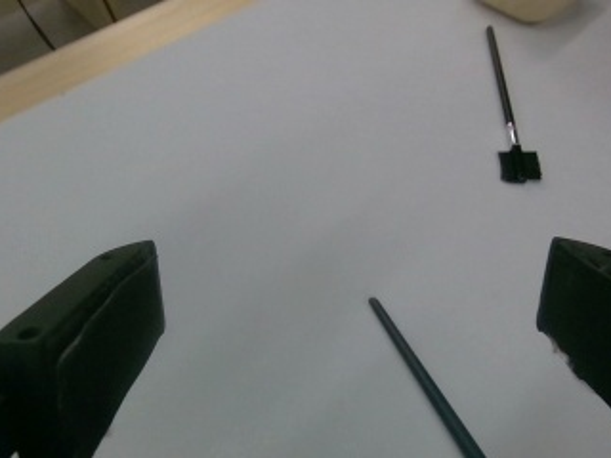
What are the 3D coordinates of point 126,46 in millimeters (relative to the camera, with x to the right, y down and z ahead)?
(-171, -175, 398)

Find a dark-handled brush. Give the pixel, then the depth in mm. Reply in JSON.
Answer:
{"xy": [424, 374], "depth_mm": 208}

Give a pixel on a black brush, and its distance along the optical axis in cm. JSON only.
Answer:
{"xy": [505, 98], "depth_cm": 30.2}

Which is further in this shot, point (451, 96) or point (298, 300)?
point (451, 96)

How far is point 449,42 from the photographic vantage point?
342 millimetres

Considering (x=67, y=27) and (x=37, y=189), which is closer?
(x=37, y=189)

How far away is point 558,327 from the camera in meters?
0.086

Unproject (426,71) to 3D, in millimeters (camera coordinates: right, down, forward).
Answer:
(96, -125, 326)

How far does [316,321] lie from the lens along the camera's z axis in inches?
8.97

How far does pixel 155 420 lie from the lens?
0.206 meters

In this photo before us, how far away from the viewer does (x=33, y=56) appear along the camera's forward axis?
1.276 m

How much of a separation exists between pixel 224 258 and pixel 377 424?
125mm

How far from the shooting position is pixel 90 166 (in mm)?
294

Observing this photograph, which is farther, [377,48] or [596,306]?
[377,48]

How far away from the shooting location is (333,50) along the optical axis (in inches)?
13.59

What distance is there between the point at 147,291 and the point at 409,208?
8.05 inches

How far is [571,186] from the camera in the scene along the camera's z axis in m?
0.263

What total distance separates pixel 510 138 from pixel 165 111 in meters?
0.254

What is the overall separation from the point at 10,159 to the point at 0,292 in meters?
0.110
